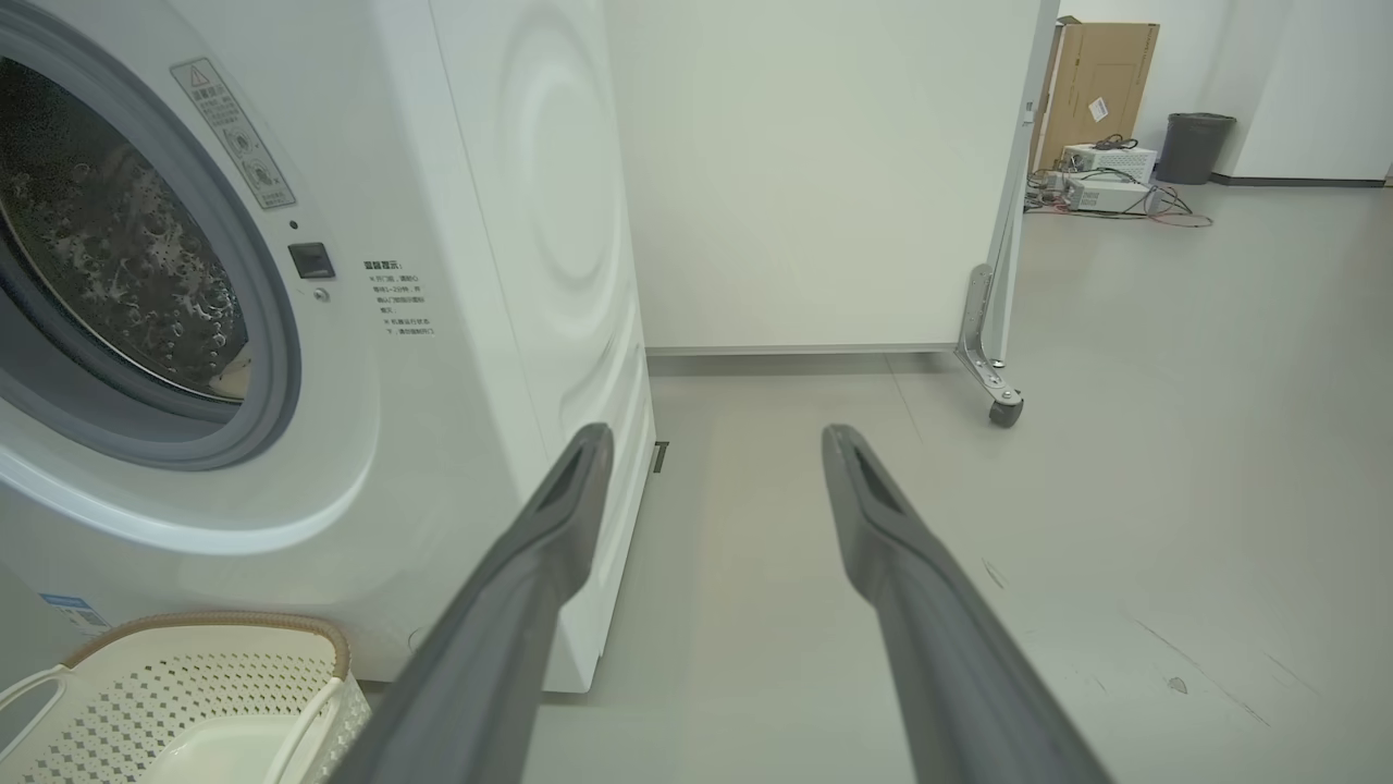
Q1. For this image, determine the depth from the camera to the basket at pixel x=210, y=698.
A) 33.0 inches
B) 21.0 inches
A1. B

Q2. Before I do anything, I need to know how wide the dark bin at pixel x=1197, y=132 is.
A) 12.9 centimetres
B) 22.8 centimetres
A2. B

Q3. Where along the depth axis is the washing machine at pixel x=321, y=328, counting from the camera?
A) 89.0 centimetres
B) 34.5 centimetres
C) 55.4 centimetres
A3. B

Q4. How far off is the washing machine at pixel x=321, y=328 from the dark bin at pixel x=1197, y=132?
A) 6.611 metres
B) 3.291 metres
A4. B

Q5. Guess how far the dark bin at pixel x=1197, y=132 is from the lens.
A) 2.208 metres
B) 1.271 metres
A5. A

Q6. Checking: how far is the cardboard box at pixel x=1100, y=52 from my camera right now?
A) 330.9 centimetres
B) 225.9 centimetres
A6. B

